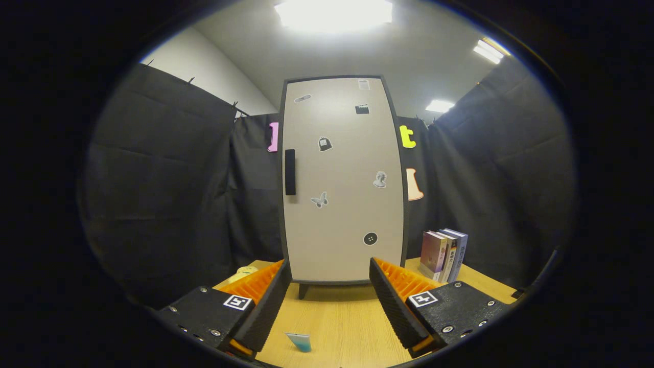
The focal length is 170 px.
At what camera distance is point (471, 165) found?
910 mm

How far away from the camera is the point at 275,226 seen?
1046 millimetres

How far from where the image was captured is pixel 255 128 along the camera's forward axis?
1205 millimetres

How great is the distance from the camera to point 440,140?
49.76 inches

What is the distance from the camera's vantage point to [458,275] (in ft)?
1.595

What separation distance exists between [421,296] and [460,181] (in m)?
1.339

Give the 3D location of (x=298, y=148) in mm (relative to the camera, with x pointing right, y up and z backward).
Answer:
(-98, 142, -470)

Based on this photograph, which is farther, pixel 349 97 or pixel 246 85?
pixel 246 85

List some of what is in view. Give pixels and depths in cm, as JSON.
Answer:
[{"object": "tall cabinet", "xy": [341, 179], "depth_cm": 47.0}, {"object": "wooden table", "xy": [336, 316], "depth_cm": 34.4}, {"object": "dark vertical handle", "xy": [289, 171], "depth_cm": 44.1}]

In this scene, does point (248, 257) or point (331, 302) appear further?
point (248, 257)

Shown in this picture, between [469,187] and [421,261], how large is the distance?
750 mm

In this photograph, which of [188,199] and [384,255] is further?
[188,199]

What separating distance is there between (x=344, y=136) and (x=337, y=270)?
18.36 inches

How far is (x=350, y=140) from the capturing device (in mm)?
473

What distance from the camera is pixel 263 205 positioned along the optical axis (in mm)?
1062

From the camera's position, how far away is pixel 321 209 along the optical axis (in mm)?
467

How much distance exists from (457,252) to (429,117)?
263.5 centimetres

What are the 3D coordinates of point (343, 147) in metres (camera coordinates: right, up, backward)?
(0.035, 0.143, -0.472)
